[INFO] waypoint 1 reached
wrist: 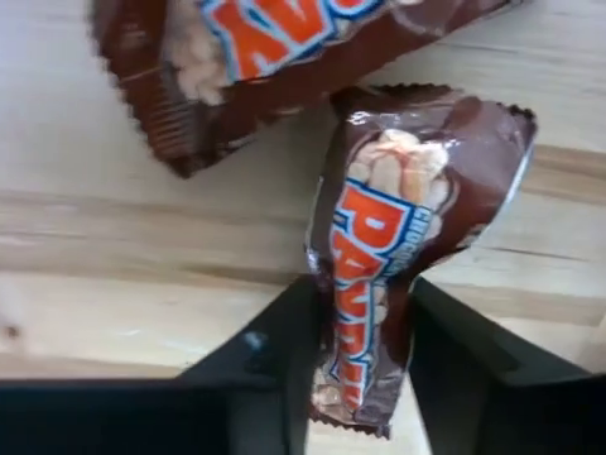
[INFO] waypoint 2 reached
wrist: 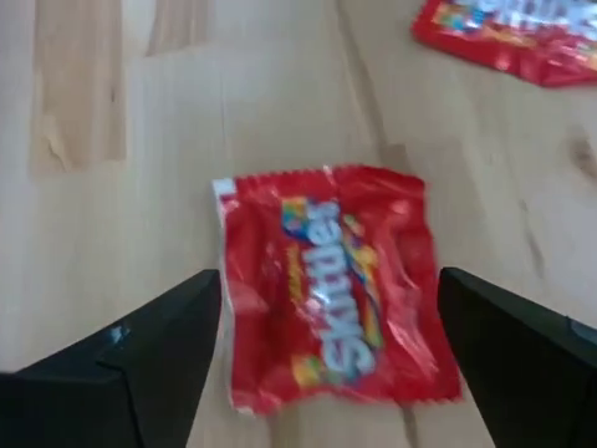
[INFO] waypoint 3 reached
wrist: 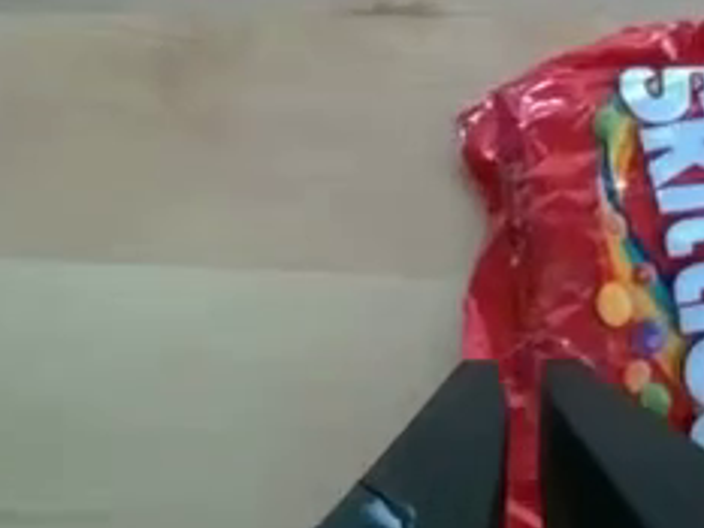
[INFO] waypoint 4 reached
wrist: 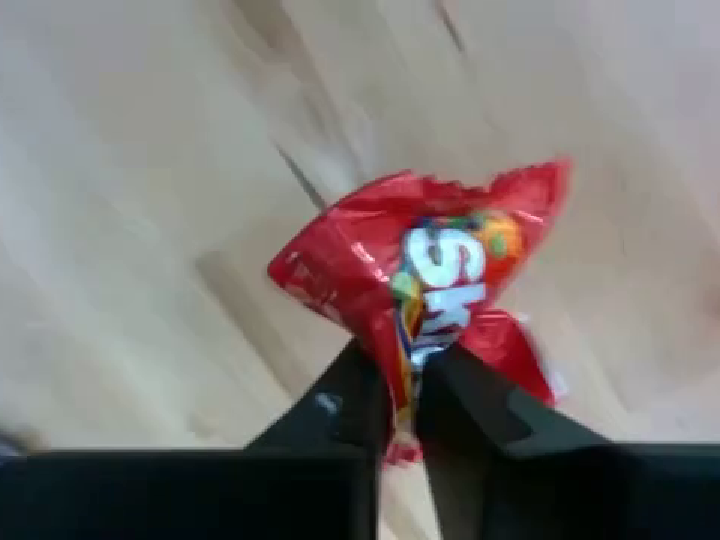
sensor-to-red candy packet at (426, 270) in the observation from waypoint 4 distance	9 centimetres.
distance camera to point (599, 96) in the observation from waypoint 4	13 centimetres.
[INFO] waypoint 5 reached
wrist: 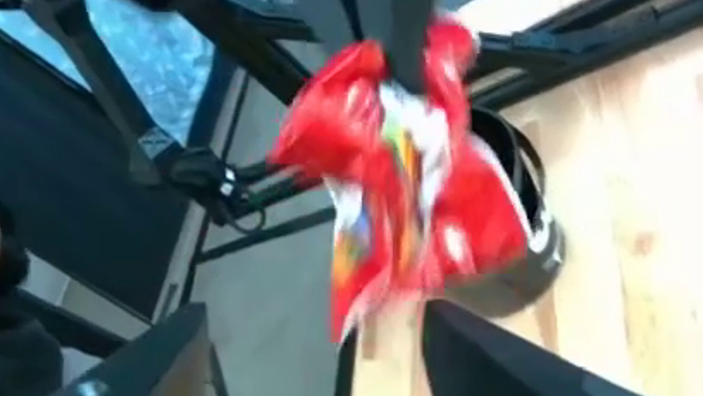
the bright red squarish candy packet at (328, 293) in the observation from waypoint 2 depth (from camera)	14 centimetres.
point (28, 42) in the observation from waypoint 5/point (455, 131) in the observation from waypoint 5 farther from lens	Point (28, 42) in the observation from waypoint 5.
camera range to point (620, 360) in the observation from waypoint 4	14 centimetres.
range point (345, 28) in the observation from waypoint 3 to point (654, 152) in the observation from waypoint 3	6 centimetres.
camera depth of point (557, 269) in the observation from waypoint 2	14 centimetres.
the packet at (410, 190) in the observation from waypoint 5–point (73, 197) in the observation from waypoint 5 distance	242 centimetres.
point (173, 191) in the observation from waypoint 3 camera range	16 centimetres.
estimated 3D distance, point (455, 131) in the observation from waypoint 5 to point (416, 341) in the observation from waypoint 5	40 centimetres.
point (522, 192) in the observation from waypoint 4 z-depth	10 centimetres.
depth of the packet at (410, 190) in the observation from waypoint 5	11 centimetres.
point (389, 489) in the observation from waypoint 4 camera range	16 centimetres.
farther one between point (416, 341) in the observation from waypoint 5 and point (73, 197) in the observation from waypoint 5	Point (73, 197) in the observation from waypoint 5.
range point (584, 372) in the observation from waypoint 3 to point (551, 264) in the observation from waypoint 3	4 centimetres.
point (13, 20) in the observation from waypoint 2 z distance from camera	19 centimetres.
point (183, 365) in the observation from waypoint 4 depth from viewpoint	16 centimetres.
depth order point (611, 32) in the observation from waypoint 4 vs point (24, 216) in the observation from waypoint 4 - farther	Point (24, 216) in the observation from waypoint 4.
